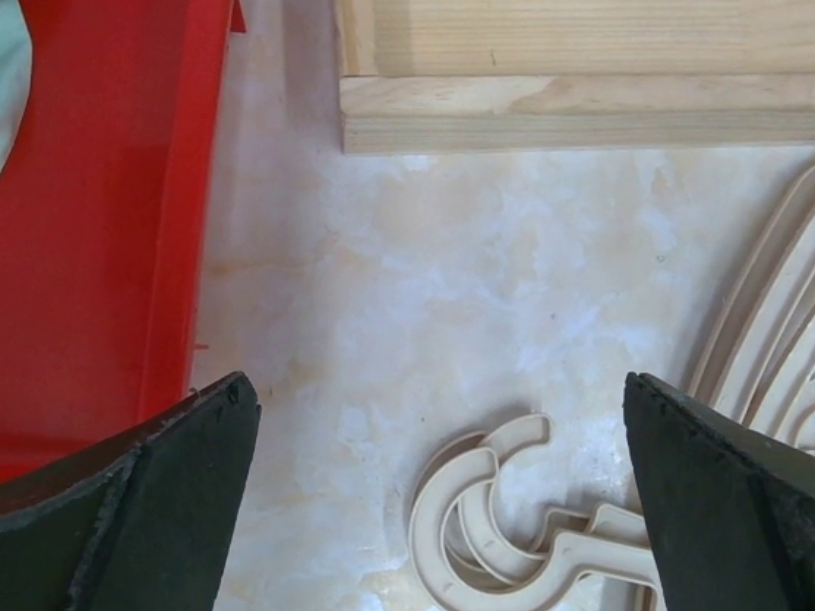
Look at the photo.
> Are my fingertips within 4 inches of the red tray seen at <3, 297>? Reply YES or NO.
NO
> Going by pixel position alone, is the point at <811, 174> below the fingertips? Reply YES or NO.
NO
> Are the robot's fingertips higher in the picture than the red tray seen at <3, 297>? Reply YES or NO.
NO
